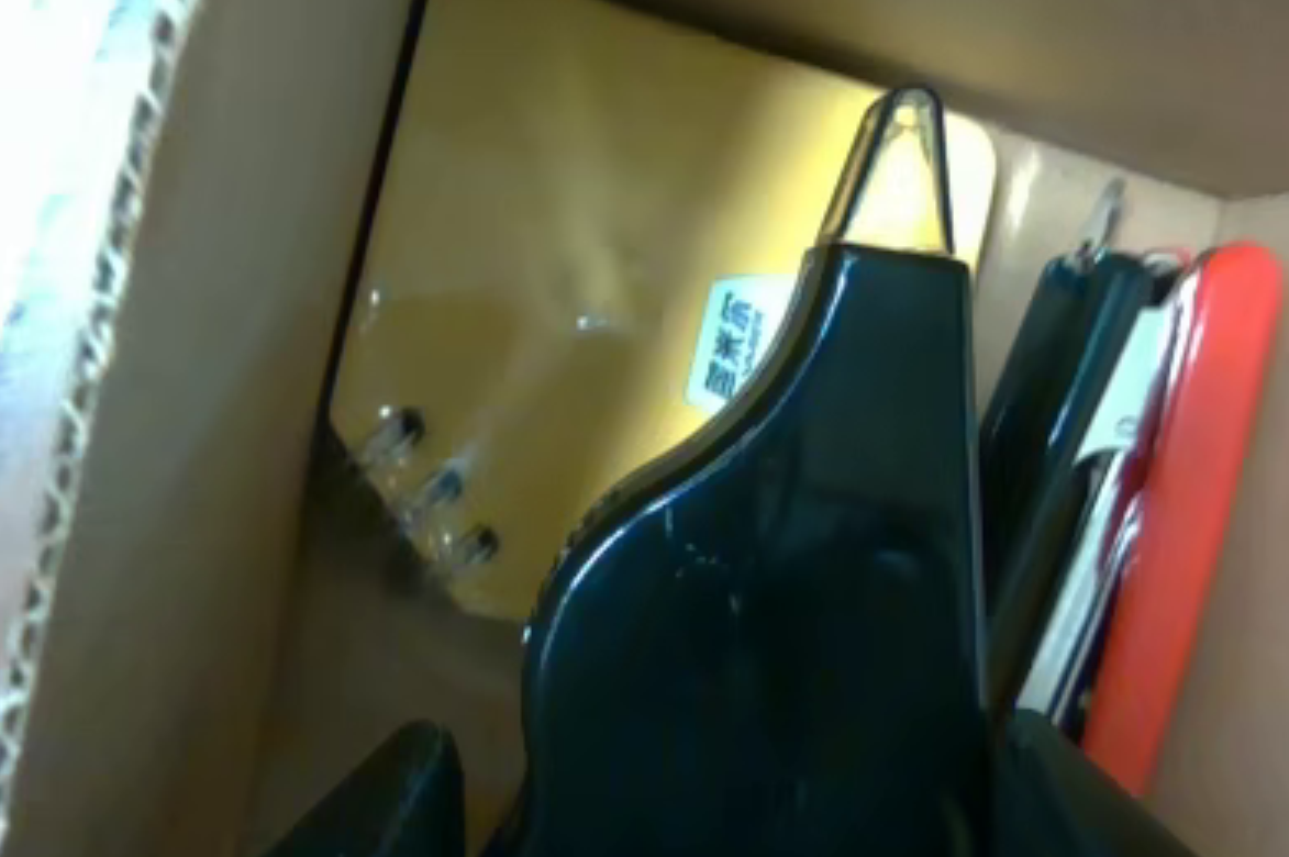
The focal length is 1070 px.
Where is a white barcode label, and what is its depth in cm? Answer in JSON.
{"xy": [749, 301], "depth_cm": 13.6}
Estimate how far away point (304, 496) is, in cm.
13.1
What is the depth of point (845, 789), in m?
0.081
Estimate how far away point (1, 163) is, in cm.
13.1
